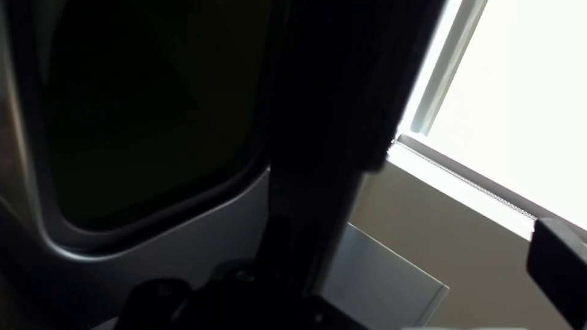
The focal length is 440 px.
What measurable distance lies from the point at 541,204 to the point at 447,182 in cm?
14.8

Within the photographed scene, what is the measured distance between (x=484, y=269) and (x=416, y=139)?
0.249m

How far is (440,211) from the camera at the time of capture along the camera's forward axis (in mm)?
714

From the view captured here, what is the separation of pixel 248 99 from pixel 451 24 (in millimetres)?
599

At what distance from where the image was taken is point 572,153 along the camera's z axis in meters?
0.657

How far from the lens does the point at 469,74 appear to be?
0.733 meters

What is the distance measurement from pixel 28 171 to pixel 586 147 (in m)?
0.728

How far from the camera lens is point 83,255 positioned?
6.19 inches

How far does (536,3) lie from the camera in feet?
2.108

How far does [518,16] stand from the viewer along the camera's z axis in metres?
0.663

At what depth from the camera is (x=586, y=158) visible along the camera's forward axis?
647 millimetres

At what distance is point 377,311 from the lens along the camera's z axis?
1.011 feet

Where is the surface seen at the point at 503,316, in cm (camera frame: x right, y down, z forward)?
(34.3, 24.8, 69.5)

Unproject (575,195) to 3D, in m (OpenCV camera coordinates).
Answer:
(0.443, 0.048, 0.667)

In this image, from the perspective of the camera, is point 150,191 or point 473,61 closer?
point 150,191

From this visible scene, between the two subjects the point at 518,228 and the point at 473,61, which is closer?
the point at 518,228

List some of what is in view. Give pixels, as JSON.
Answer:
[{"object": "lid", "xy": [353, 62]}]

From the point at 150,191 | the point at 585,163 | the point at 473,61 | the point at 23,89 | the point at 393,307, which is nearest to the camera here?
the point at 23,89
